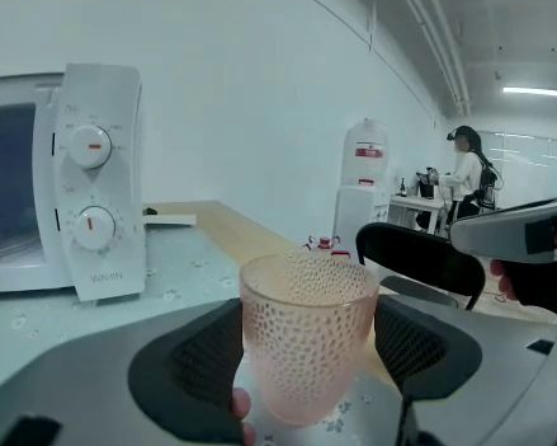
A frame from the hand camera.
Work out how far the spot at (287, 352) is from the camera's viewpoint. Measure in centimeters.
Approx. 7.2 centimeters.
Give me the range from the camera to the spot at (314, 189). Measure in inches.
Approx. 48.3 inches.
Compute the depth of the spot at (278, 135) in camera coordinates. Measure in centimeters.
Approx. 97.8 centimeters.
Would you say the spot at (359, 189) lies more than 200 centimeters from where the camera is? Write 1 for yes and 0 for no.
0
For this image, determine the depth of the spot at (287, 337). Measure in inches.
Approx. 2.7 inches.
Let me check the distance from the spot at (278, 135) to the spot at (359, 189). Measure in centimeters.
Approx. 65.0 centimeters.
